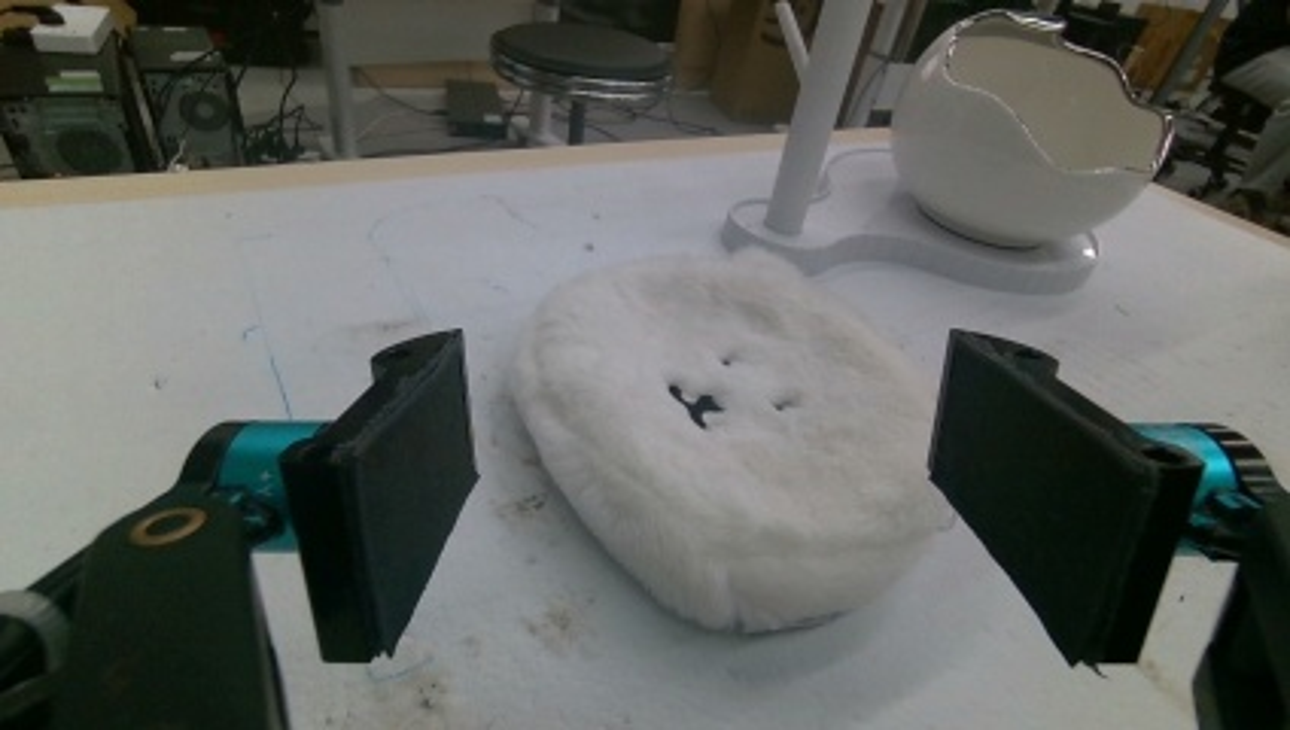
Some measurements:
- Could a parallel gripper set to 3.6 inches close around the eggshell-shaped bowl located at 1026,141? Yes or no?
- No
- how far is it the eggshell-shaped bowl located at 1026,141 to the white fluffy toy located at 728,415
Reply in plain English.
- The estimated distance from the white fluffy toy located at 728,415 to the eggshell-shaped bowl located at 1026,141 is 8.6 inches.
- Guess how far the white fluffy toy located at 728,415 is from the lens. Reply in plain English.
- The white fluffy toy located at 728,415 has a depth from the camera of 8.1 inches.
